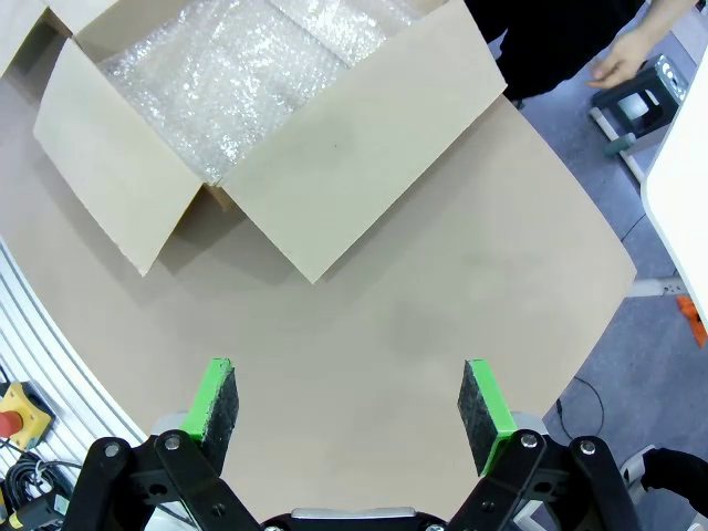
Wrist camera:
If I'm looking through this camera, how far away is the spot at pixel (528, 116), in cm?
Approximately 145.0 centimeters.

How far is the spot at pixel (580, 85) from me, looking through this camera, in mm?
1535 millimeters.

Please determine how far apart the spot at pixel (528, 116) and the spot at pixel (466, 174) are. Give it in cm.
Looks like 126.9 centimeters.

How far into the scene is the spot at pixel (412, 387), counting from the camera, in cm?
42.1 centimeters from the camera.

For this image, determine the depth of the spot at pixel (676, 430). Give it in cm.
Somewhere near 137.7 centimeters.

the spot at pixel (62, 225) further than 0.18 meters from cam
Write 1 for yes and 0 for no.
1

